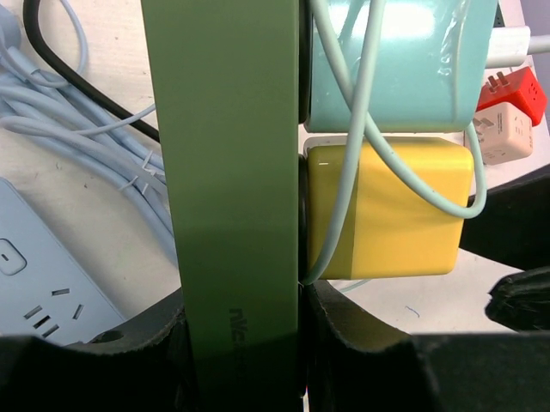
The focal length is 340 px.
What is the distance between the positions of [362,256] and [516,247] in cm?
11.2

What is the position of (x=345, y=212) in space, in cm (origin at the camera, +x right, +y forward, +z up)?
(1.6, 8.0, -0.1)

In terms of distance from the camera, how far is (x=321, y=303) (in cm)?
9.3

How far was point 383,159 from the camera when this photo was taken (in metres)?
0.075

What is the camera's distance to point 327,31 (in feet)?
0.221

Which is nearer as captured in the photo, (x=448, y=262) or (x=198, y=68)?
(x=198, y=68)

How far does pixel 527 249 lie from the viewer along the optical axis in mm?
158

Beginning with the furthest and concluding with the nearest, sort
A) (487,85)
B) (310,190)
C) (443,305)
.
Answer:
(487,85)
(443,305)
(310,190)

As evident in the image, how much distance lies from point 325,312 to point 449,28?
2.90 inches

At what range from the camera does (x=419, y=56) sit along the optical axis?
0.076m

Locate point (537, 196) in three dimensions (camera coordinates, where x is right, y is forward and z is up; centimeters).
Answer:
(11.6, 14.9, 0.6)

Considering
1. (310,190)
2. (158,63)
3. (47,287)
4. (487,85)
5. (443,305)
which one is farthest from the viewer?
(487,85)

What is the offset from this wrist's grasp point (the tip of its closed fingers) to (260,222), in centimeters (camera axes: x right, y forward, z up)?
(0.4, -7.5, 2.1)

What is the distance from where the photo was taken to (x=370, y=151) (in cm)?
8.4

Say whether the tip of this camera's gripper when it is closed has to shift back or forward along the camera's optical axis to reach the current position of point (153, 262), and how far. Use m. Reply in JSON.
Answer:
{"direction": "forward", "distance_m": 0.073}

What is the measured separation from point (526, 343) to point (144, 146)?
23.4cm

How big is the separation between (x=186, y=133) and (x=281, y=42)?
0.081 feet

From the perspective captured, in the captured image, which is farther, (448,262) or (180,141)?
(448,262)

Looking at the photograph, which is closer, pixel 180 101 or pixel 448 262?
pixel 180 101

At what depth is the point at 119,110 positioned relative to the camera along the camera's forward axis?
202 mm

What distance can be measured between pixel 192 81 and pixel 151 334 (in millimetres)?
54

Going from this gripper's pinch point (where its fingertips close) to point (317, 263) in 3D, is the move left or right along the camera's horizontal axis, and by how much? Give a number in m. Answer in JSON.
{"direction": "right", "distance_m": 0.018}

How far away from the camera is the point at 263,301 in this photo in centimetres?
8.1

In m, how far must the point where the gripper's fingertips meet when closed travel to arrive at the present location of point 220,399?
0.064

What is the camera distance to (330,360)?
0.201 feet

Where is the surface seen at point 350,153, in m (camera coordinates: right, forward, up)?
(0.015, 0.072, 0.012)

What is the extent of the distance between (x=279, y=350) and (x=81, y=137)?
0.545 feet
